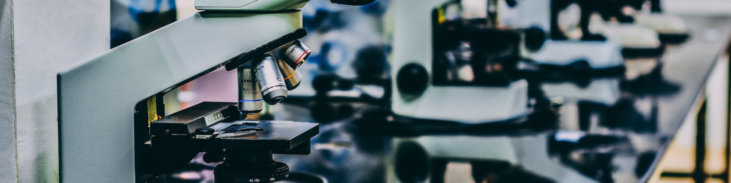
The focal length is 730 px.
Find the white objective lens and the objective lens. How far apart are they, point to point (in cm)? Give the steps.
White objective lens: pixel (248, 92), depth: about 57.2 cm
Objective lens: pixel (270, 79), depth: about 54.5 cm
Offset in the image plane: about 2.2 cm
Depth offset = 57.2 - 54.5 = 2.7 cm
Total distance = sqrt(offset in the image plane^2 + depth offset^2) = sqrt(2.2^2 + 2.7^2) = 3.5 cm
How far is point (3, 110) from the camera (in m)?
0.653
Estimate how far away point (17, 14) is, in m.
0.645
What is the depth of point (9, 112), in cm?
65.1
